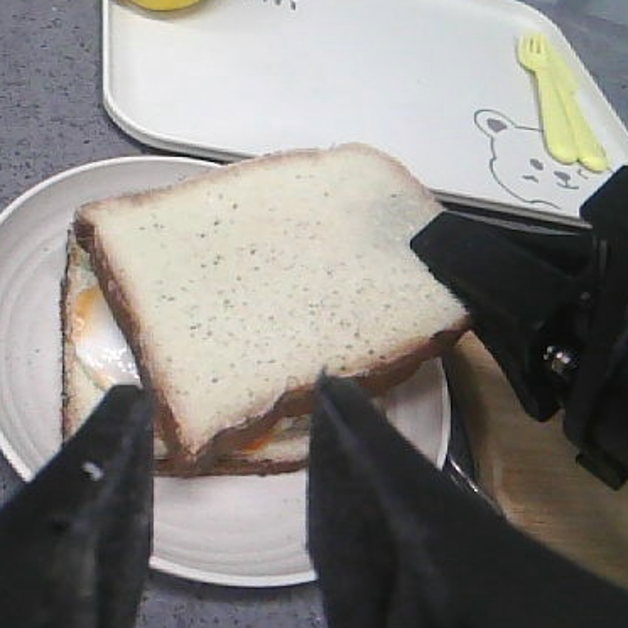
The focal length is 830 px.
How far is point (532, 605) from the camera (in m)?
0.066
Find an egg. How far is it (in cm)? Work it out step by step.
Pixel: (102, 350)
Endpoints: (76, 354), (120, 332)
Size in pixels = √((120 - 76)² + (354 - 332)²) = 49 px
Real size ≈ 1.8 cm
Distance = focal length · real size / size in pixels = 830 · 1.8 / 49 = 30.5 cm
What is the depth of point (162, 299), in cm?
29.2
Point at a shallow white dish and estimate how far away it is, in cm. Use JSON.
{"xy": [230, 530], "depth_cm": 29.4}
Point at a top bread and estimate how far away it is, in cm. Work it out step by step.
Pixel: (264, 274)
Endpoints: (129, 343), (438, 211)
Size in pixels = √((438 - 129)² + (343 - 211)²) = 336 px
Real size ≈ 13.1 cm
Distance = focal length · real size / size in pixels = 830 · 13.1 / 336 = 32.4 cm
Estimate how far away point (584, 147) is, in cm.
55.8
